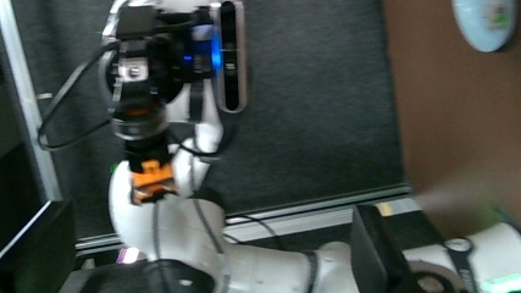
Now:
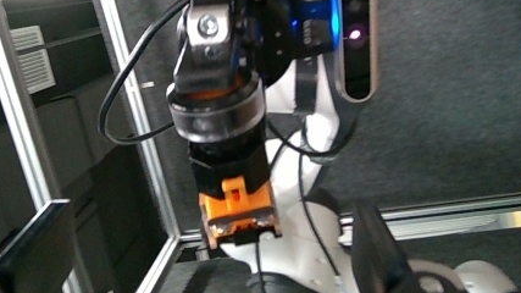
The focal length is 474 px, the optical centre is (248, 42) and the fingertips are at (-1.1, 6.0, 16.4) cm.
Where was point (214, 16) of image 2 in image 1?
[138, 64]
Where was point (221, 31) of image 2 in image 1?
[143, 73]
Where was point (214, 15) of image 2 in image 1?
[138, 63]
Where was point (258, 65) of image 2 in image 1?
[162, 90]
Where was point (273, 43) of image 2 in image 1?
[173, 74]
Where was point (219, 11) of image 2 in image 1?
[141, 61]
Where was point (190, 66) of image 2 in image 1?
[124, 96]
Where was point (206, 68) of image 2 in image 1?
[134, 97]
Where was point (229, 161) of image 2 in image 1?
[148, 151]
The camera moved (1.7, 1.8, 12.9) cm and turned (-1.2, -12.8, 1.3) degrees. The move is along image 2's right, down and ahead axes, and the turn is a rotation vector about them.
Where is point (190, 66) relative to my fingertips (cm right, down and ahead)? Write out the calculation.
Match in image 1: (124, 96)
Lens distortion: small
With the camera's turn undone = (124, 96) rotated by (1.2, 12.8, -1.3) degrees = (234, 86)
Disparity in x = 234 - 190 = 44 px
Pixels from centre = 234 - 248 = -14 px
Depth = (focal length * move right - pixels from centre * move ahead) / disparity = (474 * 1.7 - (-14) * 12.9) / 44 = (805.8 - (-180.6)) / 44 = 986.4 / 44 = 22.4 cm
Right of the camera = (x - centre x) * depth / focal length = (190 - 248) * 22.4 / 474 = -2.7 cm
Down from the camera = (y - centre y) * depth / focal length = (66 - 42) * 22.4 / 474 = 1.1 cm
From the fingertips = (right, down, depth) - fingertips = (-2.7, 1.1, 22.4) - (-1.1, 6.0, 16.4) = (-1.6, -4.9, 6.0) cm
Would the fingertips close on that exact spot? no
